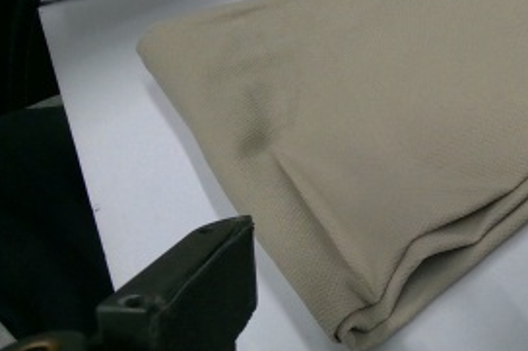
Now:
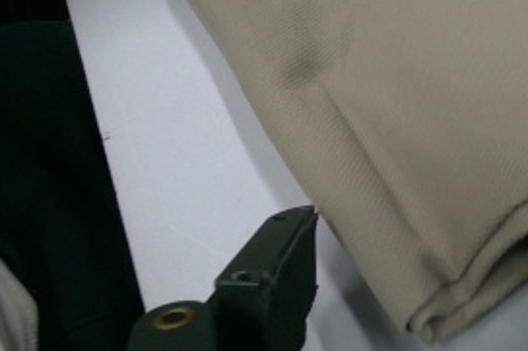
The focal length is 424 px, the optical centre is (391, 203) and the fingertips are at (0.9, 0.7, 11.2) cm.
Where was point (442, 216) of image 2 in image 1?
[362, 252]
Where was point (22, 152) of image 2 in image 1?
[20, 225]
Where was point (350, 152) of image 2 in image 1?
[292, 204]
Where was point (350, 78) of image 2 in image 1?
[295, 146]
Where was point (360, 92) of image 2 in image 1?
[303, 157]
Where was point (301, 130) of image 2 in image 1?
[254, 193]
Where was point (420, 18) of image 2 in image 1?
[352, 91]
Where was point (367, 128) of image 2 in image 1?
[308, 186]
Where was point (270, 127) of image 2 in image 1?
[230, 191]
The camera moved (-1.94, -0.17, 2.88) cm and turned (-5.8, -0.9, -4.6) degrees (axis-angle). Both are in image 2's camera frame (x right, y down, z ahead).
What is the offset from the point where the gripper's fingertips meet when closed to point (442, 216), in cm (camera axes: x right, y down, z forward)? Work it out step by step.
In image 1: (362, 252)
Lens distortion: small
With the camera's turn undone = (362, 252) rotated by (5.8, 0.9, 4.6) degrees = (367, 207)
Shift in x = 367 - 442 = -75 px
Pixels from centre = 367 - 391 = -24 px
Depth = (focal length * move right - pixels from centre * move ahead) / shift = (424 * (-1.94) - (-24) * 2.88) / (-75) = (-822.56 - (-69.12)) / (-75) = -753.44 / (-75) = 10.0 cm
Right of the camera = (x - centre x) * depth / focal length = (442 - 391) * 10.0 / 424 = 1.2 cm
Down from the camera = (y - centre y) * depth / focal length = (216 - 203) * 10.0 / 424 = 0.3 cm
Offset = (right, down, depth) - fingertips = (1.2, 0.3, 10.0) - (0.9, 0.7, 11.2) = (0.3, -0.4, -1.2) cm
Is that point where the fingertips would close? yes
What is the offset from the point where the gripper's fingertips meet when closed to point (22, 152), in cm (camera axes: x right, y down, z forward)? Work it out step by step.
In image 1: (20, 225)
Lens distortion: small, but the parallax is too slight for a reliable depth
Estimated depth ~ 23.4 cm
Right of the camera ~ -20.6 cm
Down from the camera ~ -2.9 cm
Offset = (right, down, depth) - fingertips = (-20.6, -2.9, 23.4) - (0.9, 0.7, 11.2) = (-21.5, -3.6, 12.2) cm
Is that point where the fingertips would close? no
